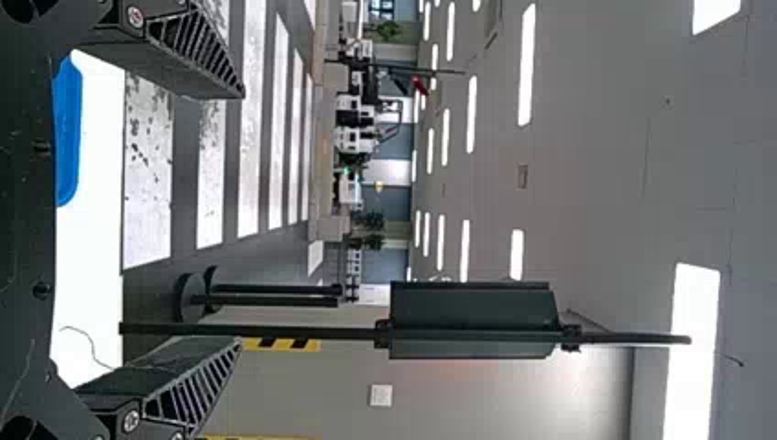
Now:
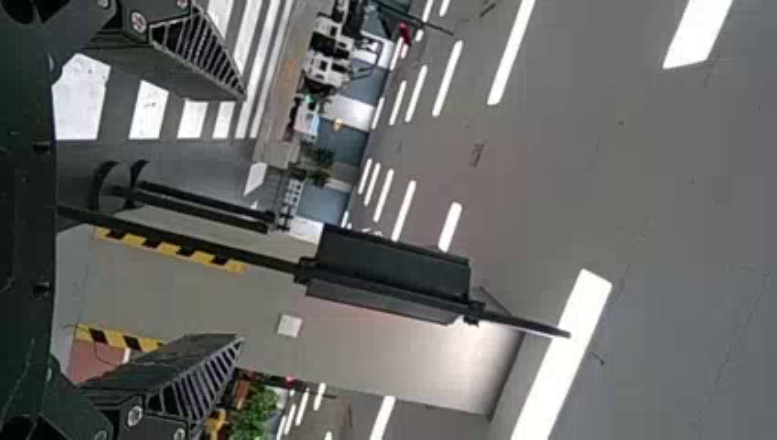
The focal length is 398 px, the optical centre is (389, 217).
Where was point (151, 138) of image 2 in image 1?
[215, 243]
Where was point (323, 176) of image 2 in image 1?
[378, 239]
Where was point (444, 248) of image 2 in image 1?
[517, 277]
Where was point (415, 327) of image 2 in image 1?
[511, 370]
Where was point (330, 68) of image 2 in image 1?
[359, 138]
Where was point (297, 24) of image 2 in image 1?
[321, 108]
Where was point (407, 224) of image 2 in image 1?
[472, 263]
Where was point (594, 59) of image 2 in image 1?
[615, 50]
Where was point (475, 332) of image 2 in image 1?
[579, 360]
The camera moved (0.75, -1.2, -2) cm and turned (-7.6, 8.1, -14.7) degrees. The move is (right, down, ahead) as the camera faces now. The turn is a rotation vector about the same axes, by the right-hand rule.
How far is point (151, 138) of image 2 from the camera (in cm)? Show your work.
In image 1: (215, 243)
Lens distortion: small
Without the rotation = (215, 243) rotated by (7.6, -8.1, 14.7) degrees = (148, 134)
Disparity in y = 134 - 138 = -4 px, too small to triangulate
Depth by eye ≈ 248.6 cm
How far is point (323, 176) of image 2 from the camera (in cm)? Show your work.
In image 1: (378, 239)
Lens distortion: small
Without the rotation = (378, 239) rotated by (7.6, -8.1, 14.7) degrees = (323, 176)
Disparity in x = 323 - 323 = 0 px, too small to triangulate
Depth by eye ≈ 1234.8 cm
